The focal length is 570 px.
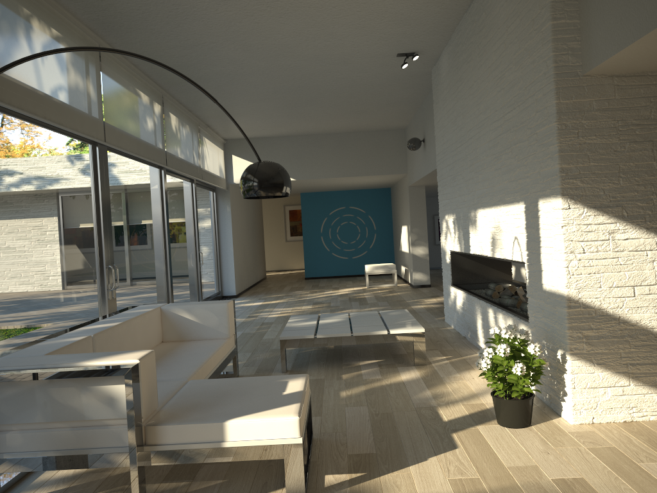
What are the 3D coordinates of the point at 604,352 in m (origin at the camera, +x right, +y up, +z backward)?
(1.56, -0.64, -3.20)

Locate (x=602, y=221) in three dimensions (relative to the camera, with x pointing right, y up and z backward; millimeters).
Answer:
(1535, 101, -3183)

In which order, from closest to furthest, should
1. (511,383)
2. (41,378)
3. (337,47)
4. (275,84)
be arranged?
1. (41,378)
2. (511,383)
3. (337,47)
4. (275,84)

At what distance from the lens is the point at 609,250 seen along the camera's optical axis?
3.19 metres

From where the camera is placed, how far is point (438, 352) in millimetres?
5251

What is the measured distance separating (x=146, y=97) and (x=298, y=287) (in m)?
6.73

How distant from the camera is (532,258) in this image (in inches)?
145

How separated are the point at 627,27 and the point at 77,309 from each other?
425cm

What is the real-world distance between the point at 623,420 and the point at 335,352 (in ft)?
9.21

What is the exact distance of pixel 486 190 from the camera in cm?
476

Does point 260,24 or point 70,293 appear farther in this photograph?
point 260,24

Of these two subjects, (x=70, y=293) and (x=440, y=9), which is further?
(x=440, y=9)

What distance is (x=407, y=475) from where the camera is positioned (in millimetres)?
2663

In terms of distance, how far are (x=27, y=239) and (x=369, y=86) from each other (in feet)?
16.0

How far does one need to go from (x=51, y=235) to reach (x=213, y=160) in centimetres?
580

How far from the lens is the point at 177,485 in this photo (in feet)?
8.85

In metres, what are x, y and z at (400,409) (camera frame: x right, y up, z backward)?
(0.46, -1.09, -3.64)

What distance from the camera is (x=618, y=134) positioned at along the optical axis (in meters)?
3.18

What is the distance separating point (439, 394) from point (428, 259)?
7.10 metres

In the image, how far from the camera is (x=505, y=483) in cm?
253

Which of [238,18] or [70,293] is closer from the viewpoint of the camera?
[70,293]

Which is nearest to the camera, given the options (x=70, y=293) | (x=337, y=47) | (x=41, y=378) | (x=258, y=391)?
(x=41, y=378)

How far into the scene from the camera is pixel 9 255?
3.71 meters
